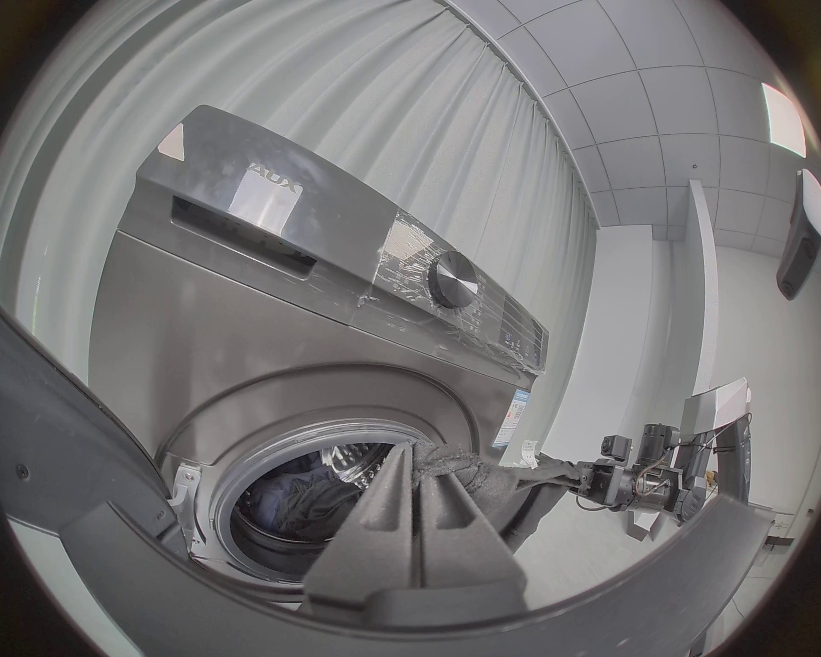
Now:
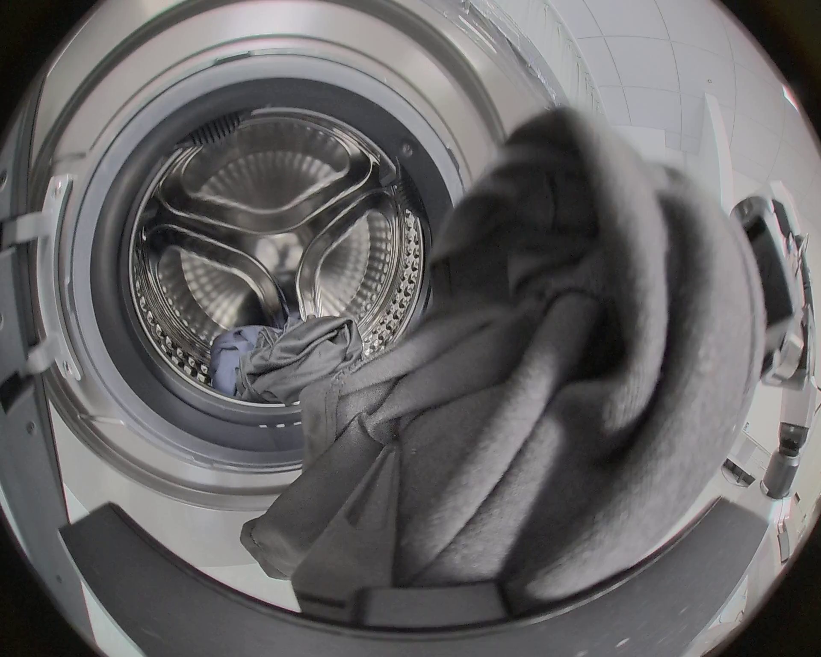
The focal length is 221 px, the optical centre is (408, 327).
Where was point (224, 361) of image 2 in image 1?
[266, 500]
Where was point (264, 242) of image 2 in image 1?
hidden
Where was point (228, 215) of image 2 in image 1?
hidden
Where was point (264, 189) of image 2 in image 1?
hidden
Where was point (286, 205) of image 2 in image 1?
hidden
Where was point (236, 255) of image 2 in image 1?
hidden
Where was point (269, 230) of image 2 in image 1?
hidden
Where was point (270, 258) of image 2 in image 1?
hidden
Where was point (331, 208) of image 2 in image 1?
hidden
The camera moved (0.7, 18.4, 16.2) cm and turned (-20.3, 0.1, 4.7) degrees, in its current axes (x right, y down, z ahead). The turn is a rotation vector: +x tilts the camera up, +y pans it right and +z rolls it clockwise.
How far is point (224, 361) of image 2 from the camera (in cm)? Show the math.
Same point in image 1: (266, 500)
Lens distortion: too large to triangulate
Depth ≈ 25.1 cm
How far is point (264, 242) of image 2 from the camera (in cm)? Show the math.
Same point in image 1: hidden, so can't triangulate
Depth ≈ 32.0 cm
